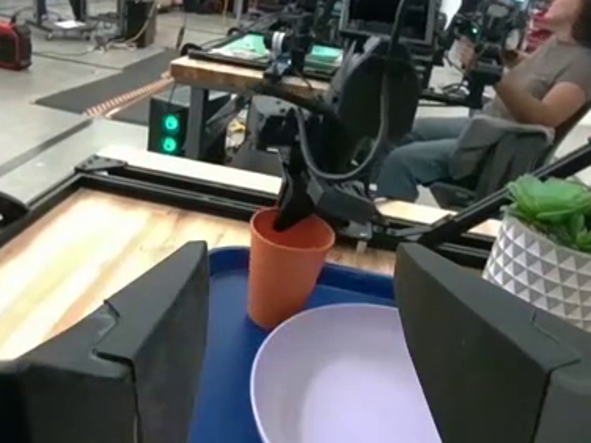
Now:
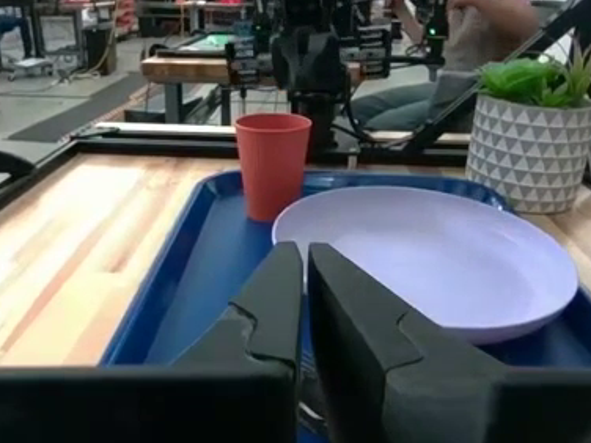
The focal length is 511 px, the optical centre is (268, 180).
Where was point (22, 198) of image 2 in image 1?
[10, 246]
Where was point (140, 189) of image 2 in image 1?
[133, 250]
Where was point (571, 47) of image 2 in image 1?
out of view
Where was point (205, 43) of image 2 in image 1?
[240, 45]
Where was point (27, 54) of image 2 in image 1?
[69, 14]
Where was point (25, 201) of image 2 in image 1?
[13, 251]
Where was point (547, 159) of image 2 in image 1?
[570, 304]
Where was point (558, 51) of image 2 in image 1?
out of view
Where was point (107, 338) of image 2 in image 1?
out of view
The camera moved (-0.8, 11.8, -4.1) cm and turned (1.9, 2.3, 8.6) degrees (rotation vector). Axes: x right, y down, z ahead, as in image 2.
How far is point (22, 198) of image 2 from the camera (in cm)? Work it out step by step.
Match in image 1: (10, 246)
Lens distortion: small
With the camera's turn undone = (10, 246) rotated by (-1.9, -2.3, -8.6) degrees = (-3, 305)
Parallax in y = 305 − 198 = 107 px
Pixels from centre = 305 − 180 = 125 px
Depth = (focal length × move down − pixels from centre × move ahead) ÷ parallax = (511 × 11.8 − 125 × (-4.1)) ÷ 107 = (6029.8 − (-512.5)) ÷ 107 = 6542.3 ÷ 107 = 61.1 cm
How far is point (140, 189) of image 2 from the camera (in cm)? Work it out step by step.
Match in image 1: (133, 250)
Lens distortion: small
With the camera's turn undone = (133, 250) rotated by (-1.9, -2.3, -8.6) degrees = (124, 290)
Parallax in y = 290 − 189 = 101 px
Pixels from centre = 290 − 180 = 110 px
Depth = (focal length × move down − pixels from centre × move ahead) ÷ parallax = (511 × 11.8 − 110 × (-4.1)) ÷ 101 = (6029.8 − (-451)) ÷ 101 = 6480.8 ÷ 101 = 64.2 cm
